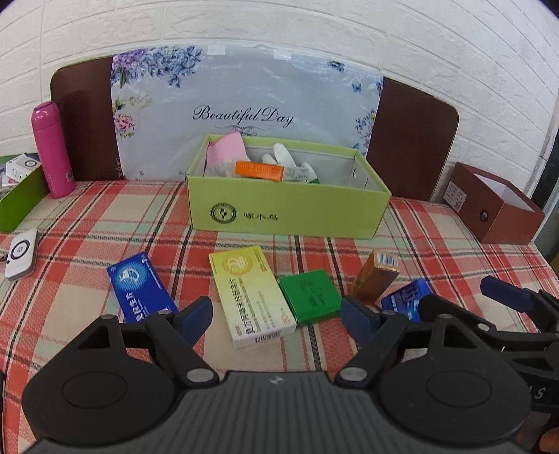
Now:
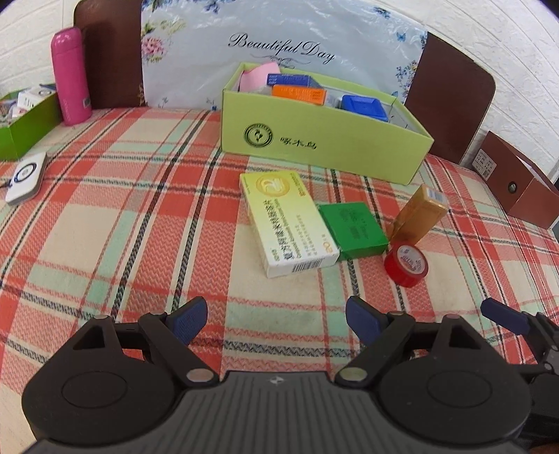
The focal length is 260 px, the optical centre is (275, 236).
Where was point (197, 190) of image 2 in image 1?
[173, 271]
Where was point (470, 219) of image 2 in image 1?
[438, 260]
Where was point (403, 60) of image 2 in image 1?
[361, 111]
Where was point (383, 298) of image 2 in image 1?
[342, 357]
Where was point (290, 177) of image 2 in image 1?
[253, 254]
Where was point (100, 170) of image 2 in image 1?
[87, 251]
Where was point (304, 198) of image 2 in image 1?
[265, 273]
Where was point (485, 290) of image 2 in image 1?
hidden
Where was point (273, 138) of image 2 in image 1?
[237, 215]
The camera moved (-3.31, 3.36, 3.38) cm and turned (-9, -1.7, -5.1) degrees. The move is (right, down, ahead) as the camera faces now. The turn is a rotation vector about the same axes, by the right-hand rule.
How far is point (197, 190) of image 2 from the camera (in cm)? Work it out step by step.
Same point in image 1: (173, 271)
Lens distortion: too large to triangulate
Depth by eye ≈ 27.0 cm
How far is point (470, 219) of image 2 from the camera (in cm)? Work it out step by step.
Same point in image 1: (438, 260)
Lens distortion: too large to triangulate
Depth by eye ≈ 33.7 cm
